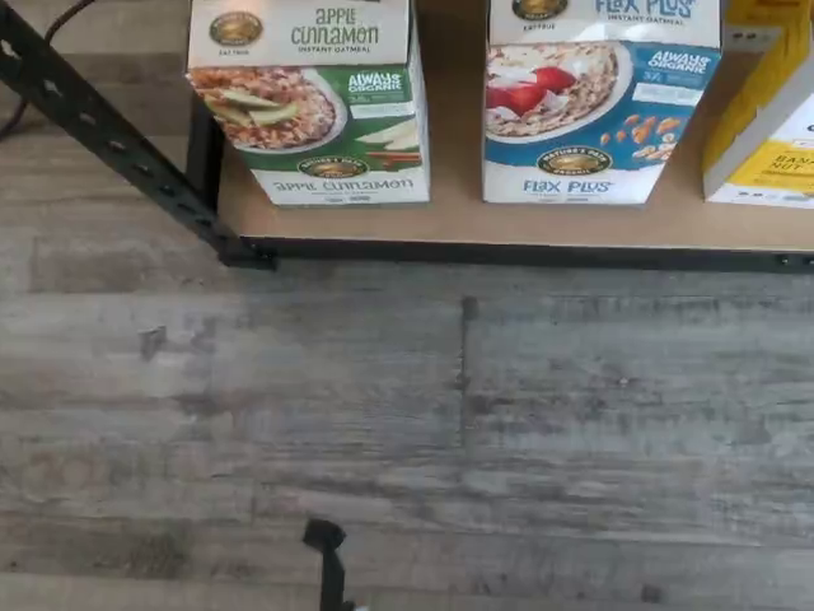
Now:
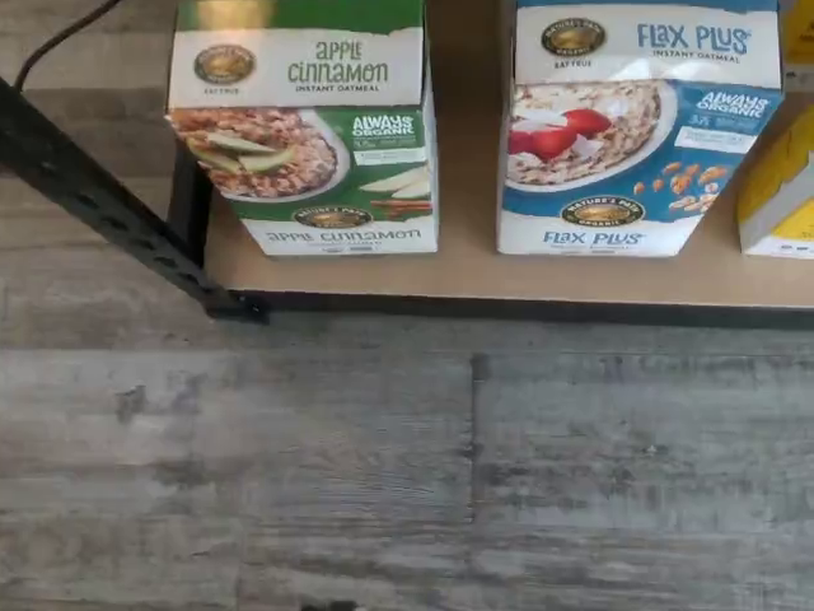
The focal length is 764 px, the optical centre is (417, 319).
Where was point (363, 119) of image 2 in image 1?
[357, 76]
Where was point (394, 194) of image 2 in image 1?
[387, 145]
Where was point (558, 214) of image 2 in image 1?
[535, 164]
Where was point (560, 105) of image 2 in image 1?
[529, 63]
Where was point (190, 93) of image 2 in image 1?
[206, 54]
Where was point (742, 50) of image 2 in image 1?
[686, 14]
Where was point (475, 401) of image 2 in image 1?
[464, 339]
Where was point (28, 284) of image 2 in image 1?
[57, 235]
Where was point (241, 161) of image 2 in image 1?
[251, 115]
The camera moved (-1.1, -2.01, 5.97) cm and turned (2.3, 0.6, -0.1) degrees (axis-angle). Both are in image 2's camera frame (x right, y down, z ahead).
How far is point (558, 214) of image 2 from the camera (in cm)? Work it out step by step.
In image 1: (535, 164)
Lens distortion: small
Without the rotation = (535, 164) rotated by (-2.3, -0.6, 0.1) degrees = (526, 196)
Shift in x = 526 - 558 = -32 px
Pixels from centre = 526 - 417 = 109 px
Depth = (focal length * move right - pixels from centre * move ahead) / shift = (764 * (-1.1) - 109 * 5.97) / (-32) = (-840.4 - 650.73) / (-32) = -1491.13 / (-32) = 46.6 cm
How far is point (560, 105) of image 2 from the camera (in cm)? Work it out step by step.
In image 1: (529, 63)
Lens distortion: small
Without the rotation = (529, 63) rotated by (-2.3, -0.6, 0.1) degrees = (520, 97)
Shift in x = 520 - 560 = -40 px
Pixels from centre = 520 - 417 = 103 px
Depth = (focal length * move right - pixels from centre * move ahead) / shift = (764 * (-1.1) - 103 * 5.97) / (-40) = (-840.4 - 614.91) / (-40) = -1455.31 / (-40) = 36.4 cm
